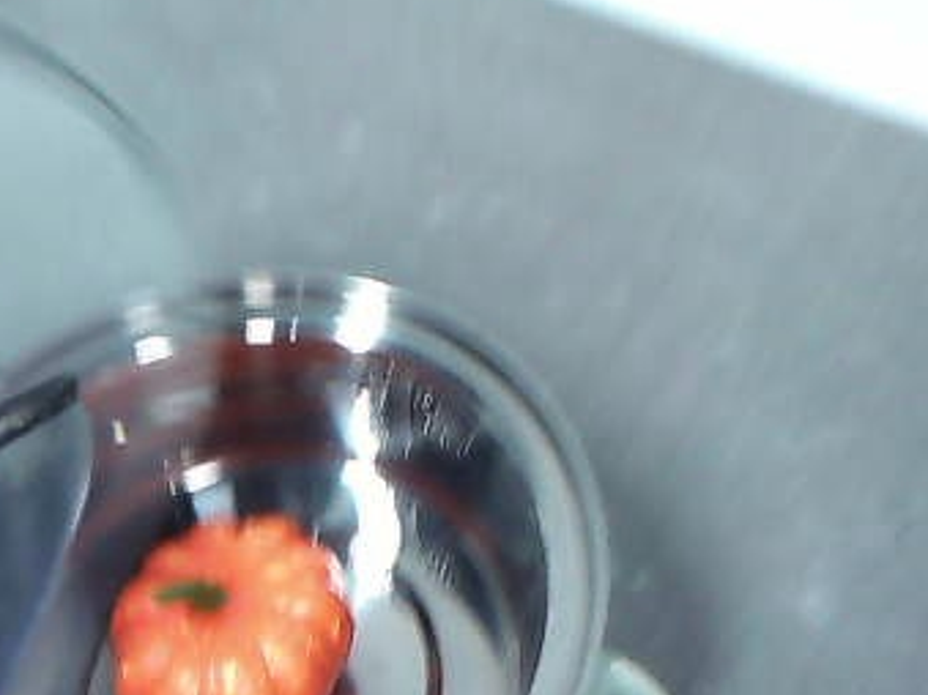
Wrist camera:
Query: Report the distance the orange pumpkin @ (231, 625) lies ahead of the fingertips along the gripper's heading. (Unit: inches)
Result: ~8.2 in
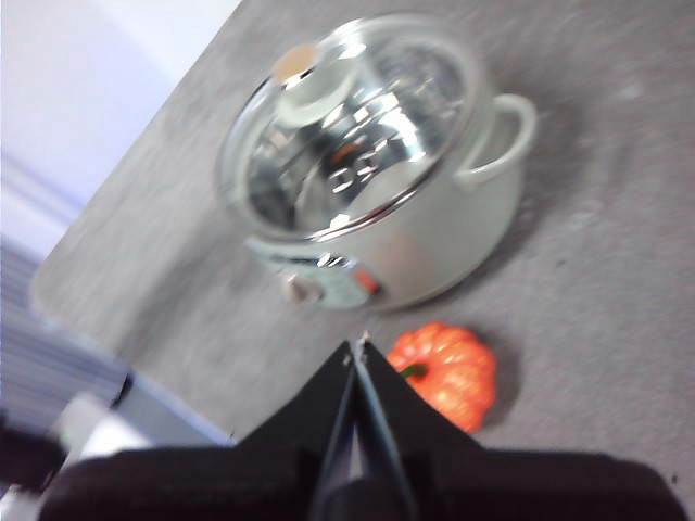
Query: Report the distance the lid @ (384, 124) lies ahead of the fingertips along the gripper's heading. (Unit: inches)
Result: ~15.1 in
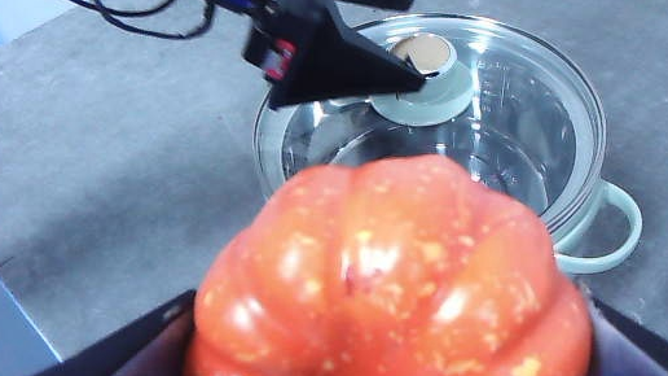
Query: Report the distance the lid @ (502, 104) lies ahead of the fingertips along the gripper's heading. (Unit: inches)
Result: ~14.0 in
